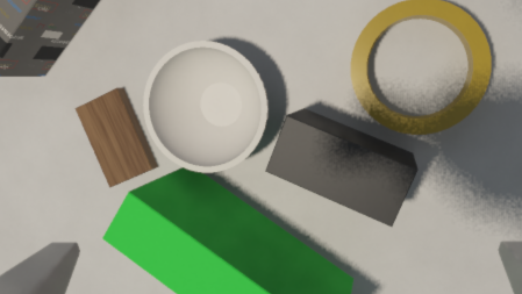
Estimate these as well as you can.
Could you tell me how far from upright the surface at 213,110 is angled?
90°

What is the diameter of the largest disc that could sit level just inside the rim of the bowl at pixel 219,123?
9.3 centimeters

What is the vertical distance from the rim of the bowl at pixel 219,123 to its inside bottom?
3.9 centimeters

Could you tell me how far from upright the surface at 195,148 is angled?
36°

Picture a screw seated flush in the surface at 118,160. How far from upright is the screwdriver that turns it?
0°

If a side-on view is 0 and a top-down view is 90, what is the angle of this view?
72°

